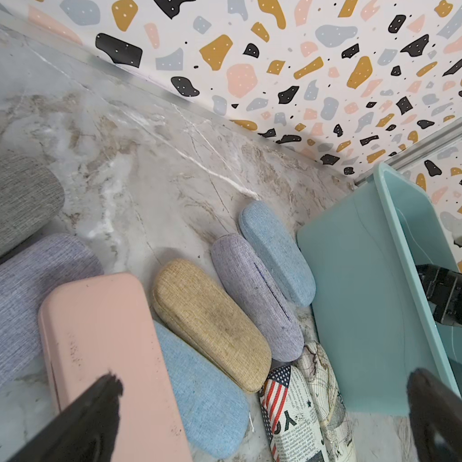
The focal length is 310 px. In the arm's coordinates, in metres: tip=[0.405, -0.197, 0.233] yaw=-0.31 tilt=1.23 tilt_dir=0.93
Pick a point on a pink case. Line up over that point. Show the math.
Pink case: pixel (110, 355)
Where the gripper would land: (60, 425)
Error right in the picture ~ 0.003 m
Error up in the picture ~ 0.034 m
Picture right, in the arm's axes = (cos(yaw), sin(yaw)) = (cos(-0.31), sin(-0.31)) = (0.952, -0.305)
Picture up, in the arm's axes = (-sin(yaw), cos(yaw)) = (0.305, 0.952)
Move = error right * picture right + error up * picture up = 0.003 * (0.952, -0.305) + 0.034 * (0.305, 0.952) = (0.013, 0.031) m
Goal = tip + move = (0.405, -0.197) + (0.013, 0.031) = (0.418, -0.166) m
Distance to move = sqrt(0.013**2 + 0.031**2) = 0.034 m
Already lined up (within 0.02 m)? 0.034 >= 0.02, so no
